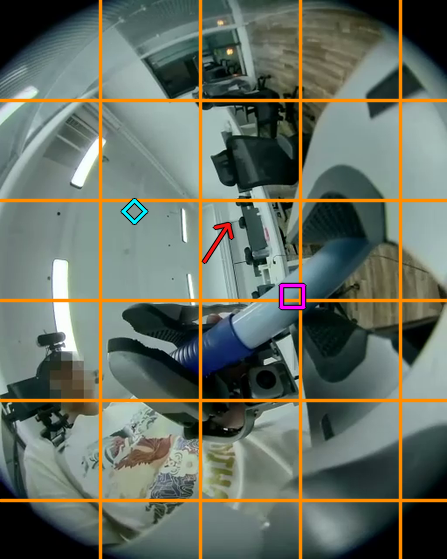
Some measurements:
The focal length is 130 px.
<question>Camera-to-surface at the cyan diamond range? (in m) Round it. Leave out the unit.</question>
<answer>2.9</answer>
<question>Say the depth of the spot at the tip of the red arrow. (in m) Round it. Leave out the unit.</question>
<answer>5.6</answer>
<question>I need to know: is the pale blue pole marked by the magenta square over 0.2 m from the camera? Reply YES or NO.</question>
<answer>NO</answer>
